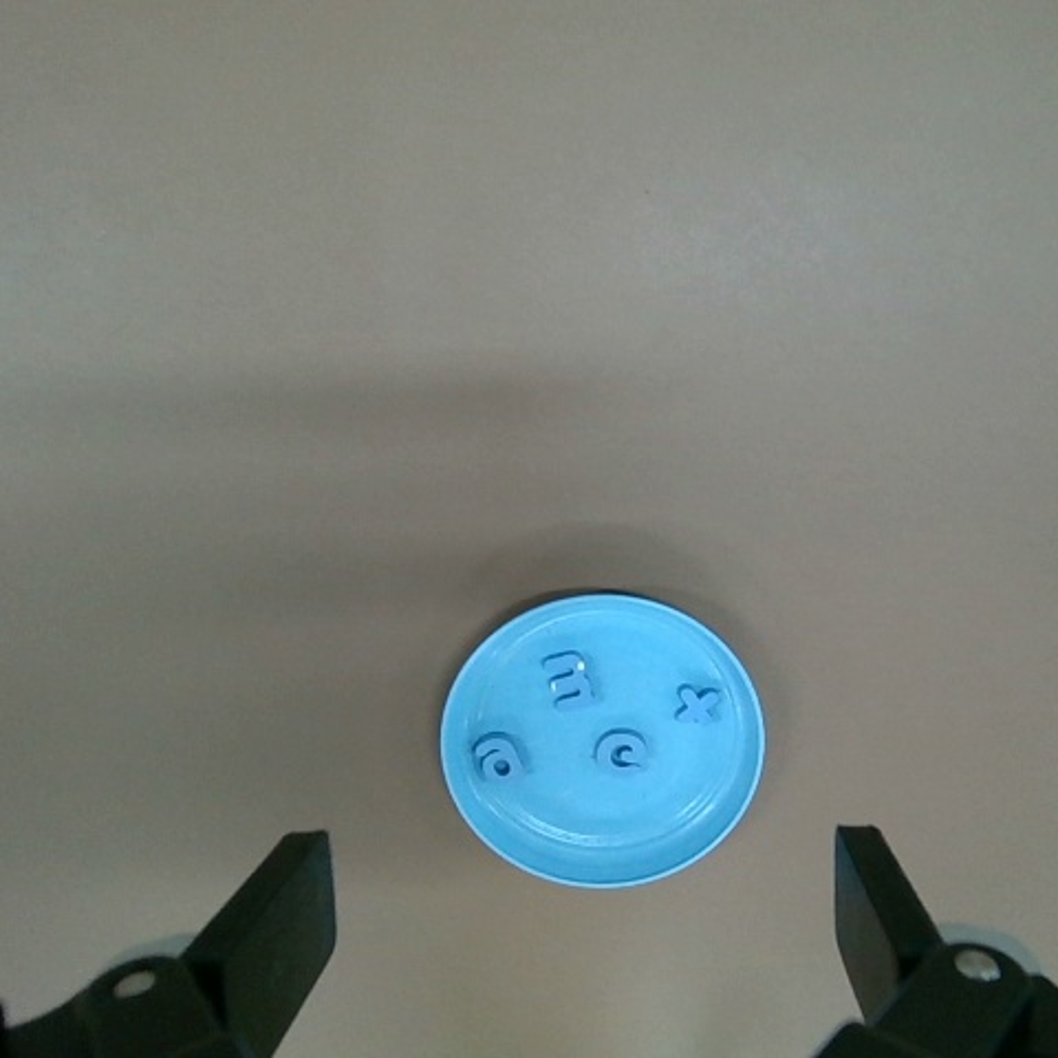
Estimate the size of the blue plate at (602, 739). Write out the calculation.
True size ≈ 19.7 cm
Edge pixels: (441, 740), (763, 740)
Size in pixels = 763 - 441 = 322 px
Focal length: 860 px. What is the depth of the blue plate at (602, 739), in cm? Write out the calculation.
Depth = focal length · true size / size in pixels = 860 · 19.7 / 322 = 52.6 cm
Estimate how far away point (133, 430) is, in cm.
48.8
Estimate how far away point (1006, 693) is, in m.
0.546
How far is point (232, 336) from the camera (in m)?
0.477
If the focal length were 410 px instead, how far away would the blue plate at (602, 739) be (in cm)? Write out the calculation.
Depth = focal length · true size / size in pixels = 410 · 19.7 / 322 = 25.1 cm
